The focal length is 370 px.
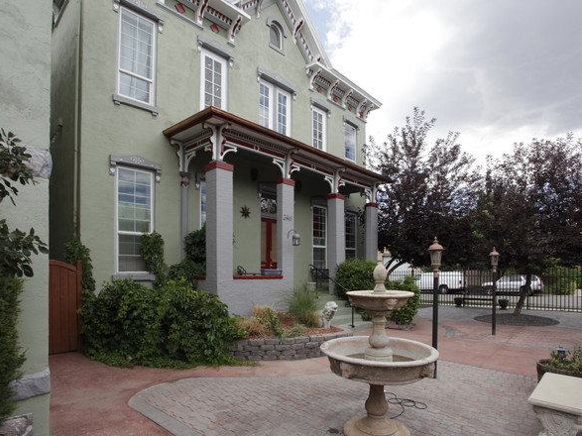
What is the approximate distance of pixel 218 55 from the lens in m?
11.1

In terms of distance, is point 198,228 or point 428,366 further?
point 198,228

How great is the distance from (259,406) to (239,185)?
7.37 metres

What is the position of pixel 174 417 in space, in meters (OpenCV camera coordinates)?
(-1.50, 2.56, 4.78)

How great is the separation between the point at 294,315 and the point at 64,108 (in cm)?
766

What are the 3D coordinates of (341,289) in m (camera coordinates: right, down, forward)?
(1.63, 2.31, 11.96)

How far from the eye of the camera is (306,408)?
514 cm

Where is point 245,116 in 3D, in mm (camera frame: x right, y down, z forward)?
(-1403, -3127, 11459)

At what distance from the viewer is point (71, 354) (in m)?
7.80

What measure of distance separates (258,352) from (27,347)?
441 centimetres

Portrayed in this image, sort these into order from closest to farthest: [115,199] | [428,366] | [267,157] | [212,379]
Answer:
[428,366] < [212,379] < [115,199] < [267,157]

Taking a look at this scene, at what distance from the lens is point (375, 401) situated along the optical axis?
4383 mm

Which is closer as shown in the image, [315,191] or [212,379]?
[212,379]

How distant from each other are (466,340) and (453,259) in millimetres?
5130

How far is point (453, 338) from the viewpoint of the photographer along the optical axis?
10.1m

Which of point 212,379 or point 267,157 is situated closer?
point 212,379

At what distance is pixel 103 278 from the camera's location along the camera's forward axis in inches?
333

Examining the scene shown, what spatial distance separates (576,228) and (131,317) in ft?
42.5

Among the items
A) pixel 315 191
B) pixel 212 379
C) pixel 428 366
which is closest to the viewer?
pixel 428 366

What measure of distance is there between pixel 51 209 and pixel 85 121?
3094mm

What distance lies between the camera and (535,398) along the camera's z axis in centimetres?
407

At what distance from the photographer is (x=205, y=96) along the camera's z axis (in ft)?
35.3

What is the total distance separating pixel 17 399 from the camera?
358 centimetres
